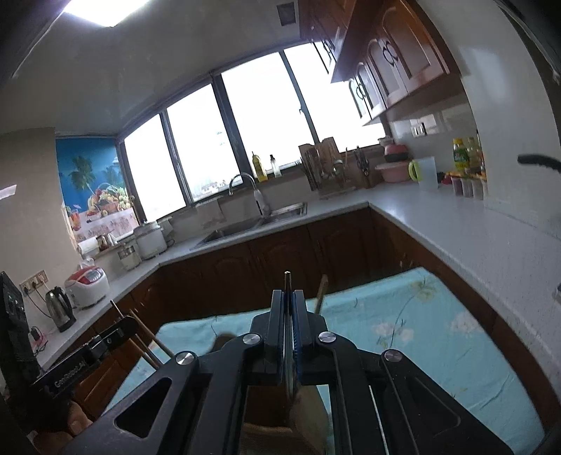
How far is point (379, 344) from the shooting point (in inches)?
12.42

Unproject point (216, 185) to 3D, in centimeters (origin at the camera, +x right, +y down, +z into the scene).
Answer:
(-64.4, -51.0, 190.1)

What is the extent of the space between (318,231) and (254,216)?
0.733m

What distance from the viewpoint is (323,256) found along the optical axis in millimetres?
1215

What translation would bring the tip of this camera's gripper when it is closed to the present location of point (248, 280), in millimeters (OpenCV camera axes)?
(-232, 217, 1189)

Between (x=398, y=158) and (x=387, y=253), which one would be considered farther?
(x=398, y=158)

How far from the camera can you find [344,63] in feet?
3.299

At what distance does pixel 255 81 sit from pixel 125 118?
144.1cm

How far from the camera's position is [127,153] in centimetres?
184.0

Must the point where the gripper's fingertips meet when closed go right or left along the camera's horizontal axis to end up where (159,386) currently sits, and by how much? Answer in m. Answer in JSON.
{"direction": "left", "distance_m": 0.042}

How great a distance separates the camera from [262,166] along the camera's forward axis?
163.4 centimetres

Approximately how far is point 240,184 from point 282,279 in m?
0.895

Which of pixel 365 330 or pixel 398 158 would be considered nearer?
pixel 365 330

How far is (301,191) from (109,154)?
211.3cm

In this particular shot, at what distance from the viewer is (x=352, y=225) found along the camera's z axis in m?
1.137

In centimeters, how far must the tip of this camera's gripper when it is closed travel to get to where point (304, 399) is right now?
10.8

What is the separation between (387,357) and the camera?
0.063 meters

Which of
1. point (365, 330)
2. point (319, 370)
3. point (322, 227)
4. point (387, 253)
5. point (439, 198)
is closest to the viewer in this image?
point (319, 370)

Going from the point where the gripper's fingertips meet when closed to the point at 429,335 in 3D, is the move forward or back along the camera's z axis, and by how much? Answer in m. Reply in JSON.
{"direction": "forward", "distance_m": 0.153}

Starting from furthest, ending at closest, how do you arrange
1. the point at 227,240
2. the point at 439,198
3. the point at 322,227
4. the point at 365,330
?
the point at 227,240 → the point at 322,227 → the point at 439,198 → the point at 365,330

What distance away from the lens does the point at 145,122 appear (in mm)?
1700

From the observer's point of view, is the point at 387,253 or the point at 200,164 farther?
the point at 200,164

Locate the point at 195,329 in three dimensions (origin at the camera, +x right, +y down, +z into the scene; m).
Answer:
(-0.251, 0.250, 0.534)

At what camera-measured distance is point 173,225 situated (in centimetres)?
187.4

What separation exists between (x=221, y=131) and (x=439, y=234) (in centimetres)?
188.7

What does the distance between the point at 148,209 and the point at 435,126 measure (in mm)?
2659

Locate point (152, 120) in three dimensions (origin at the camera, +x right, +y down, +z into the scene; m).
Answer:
(-1.409, -1.279, 1.714)
